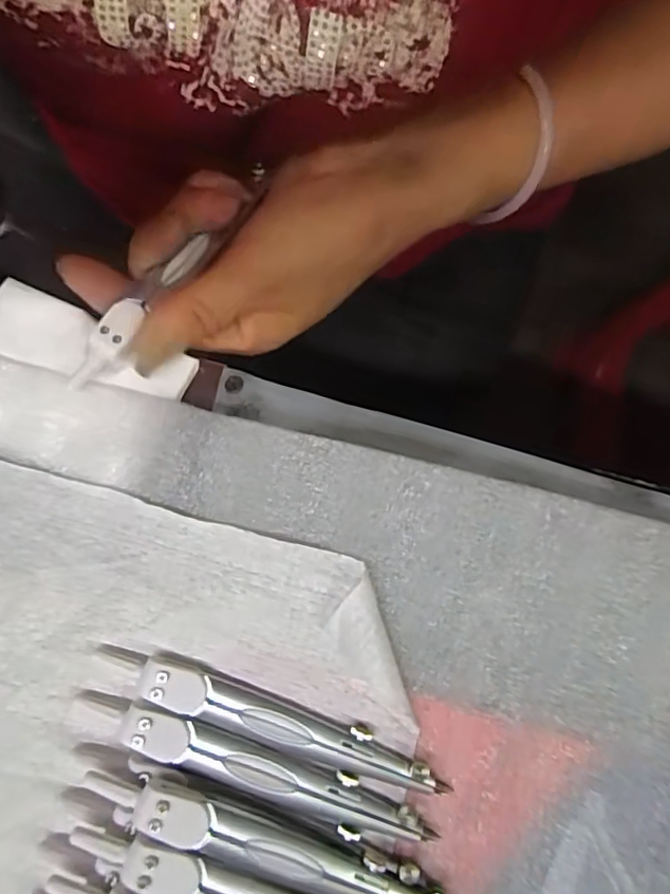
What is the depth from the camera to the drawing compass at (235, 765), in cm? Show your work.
Edge pixels: (78, 700), (420, 819)
True size across the line of sight ≈ 12.4 cm
Size in the image = √((420 - 78)² + (819 - 700)²) = 362 px
Focal length ≈ 610 px
Depth = focal length · true size / size in the image = 610 · 12.4 / 362 = 20.9 cm
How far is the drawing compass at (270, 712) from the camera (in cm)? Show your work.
Edge pixels: (102, 654), (445, 783)
True size across the line of sight ≈ 12.8 cm
Size in the image = √((445 - 102)² + (783 - 654)²) = 366 px
Depth = focal length · true size / size in the image = 610 · 12.8 / 366 = 21.3 cm
